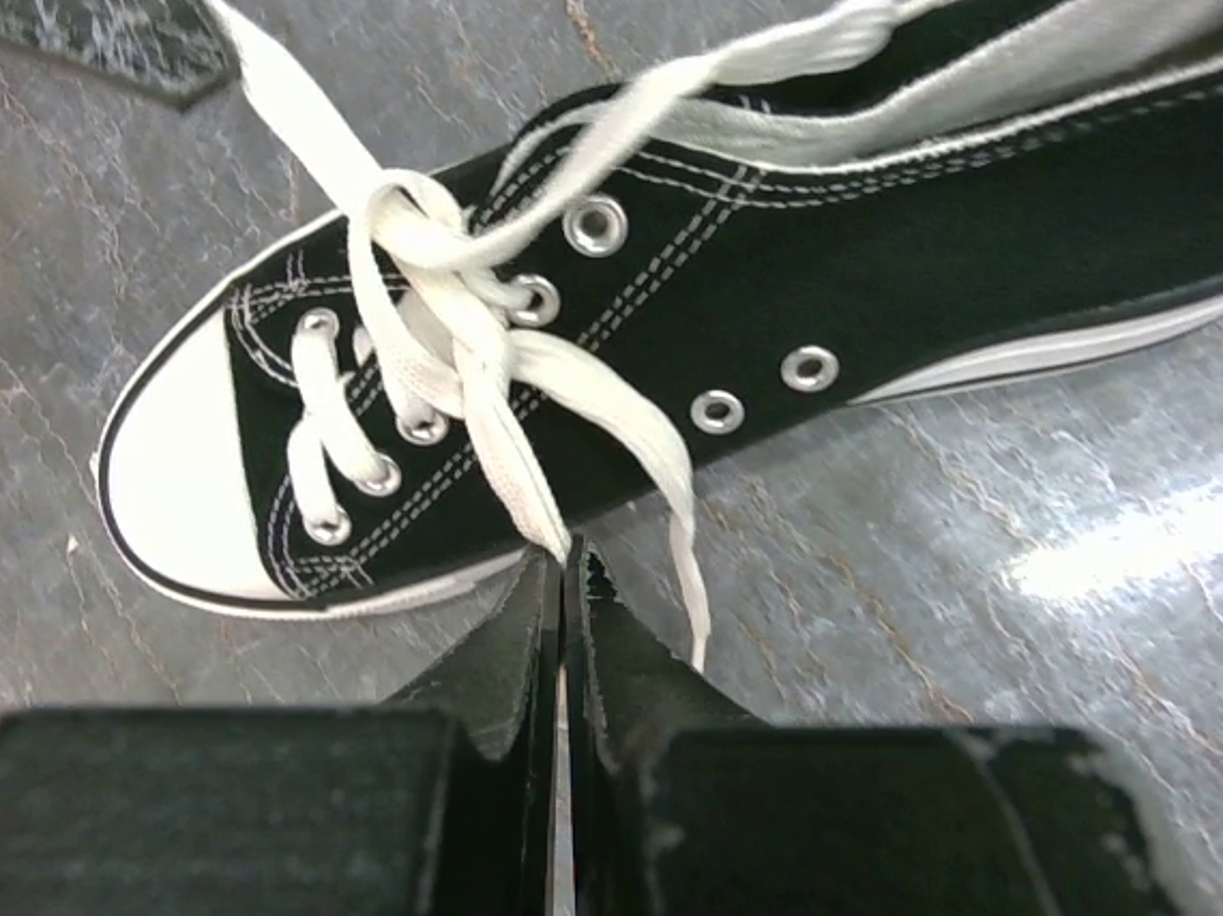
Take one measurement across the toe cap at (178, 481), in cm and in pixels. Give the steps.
Physical size ≈ 5.7 cm
Endpoints: (151, 363), (206, 604)
Apparent size = sqrt((206 - 151)^2 + (604 - 363)^2) = 247 px
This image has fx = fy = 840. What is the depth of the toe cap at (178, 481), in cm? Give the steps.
Depth = focal length * physical size / apparent size = 840 * 5.7 / 247 = 19.4 cm
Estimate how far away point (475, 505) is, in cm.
16.7
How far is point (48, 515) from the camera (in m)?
0.260
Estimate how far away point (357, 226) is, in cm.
13.2
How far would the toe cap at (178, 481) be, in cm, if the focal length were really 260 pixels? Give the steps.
Depth = focal length * physical size / apparent size = 260 * 5.7 / 247 = 6.0 cm
